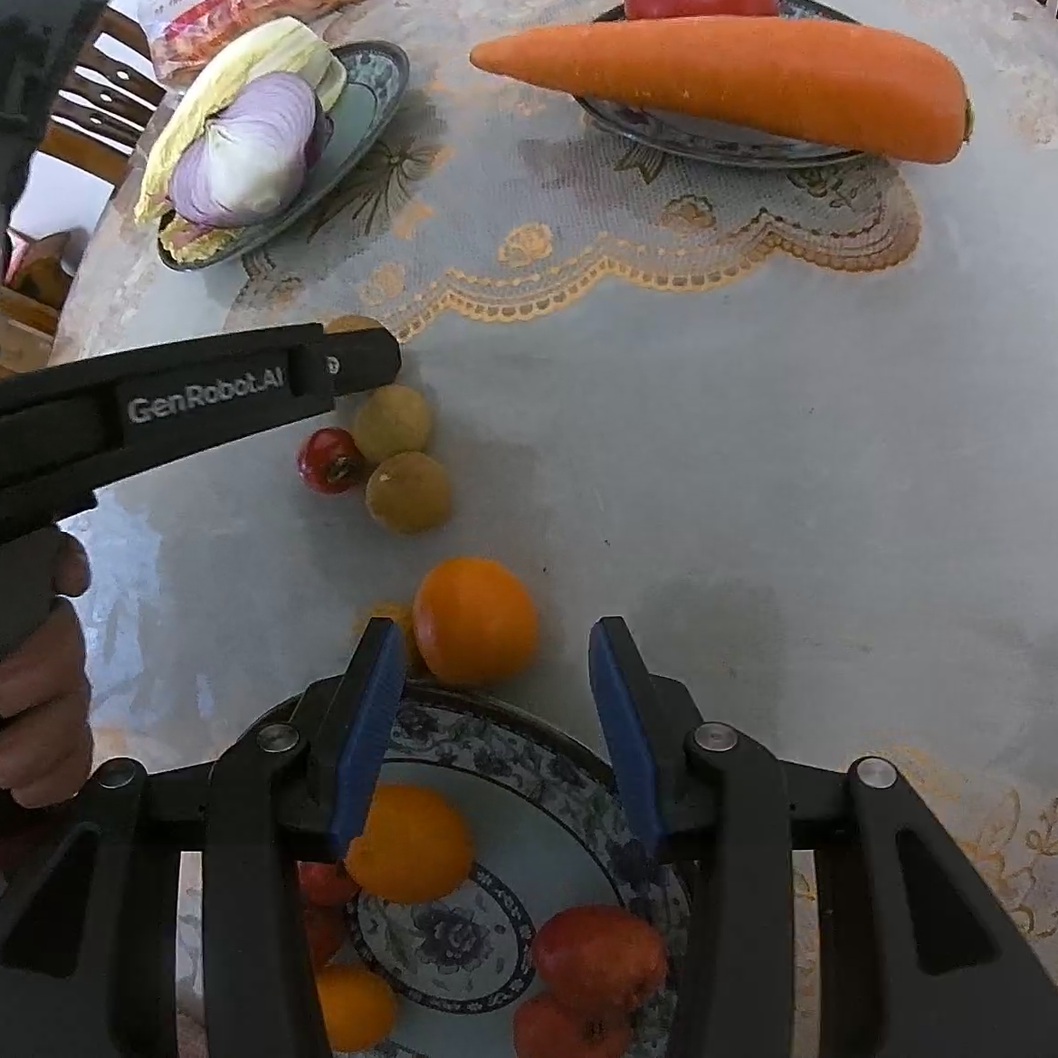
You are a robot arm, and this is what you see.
**Question:** If something is placed just right of the orange near 474,610 in the picture, is it on the side of the orange near 474,610 that faces the carrot?
A) yes
B) no
**Answer:** A

**Question:** If the picture were mirrored top-to-bottom, would the orange near 474,610 then sit nearer the top edge than the carrot?
A) no
B) yes
**Answer:** B

**Question:** Of the two sideways gaps around the carrot, is the gap to the left border the larger one?
A) no
B) yes
**Answer:** B

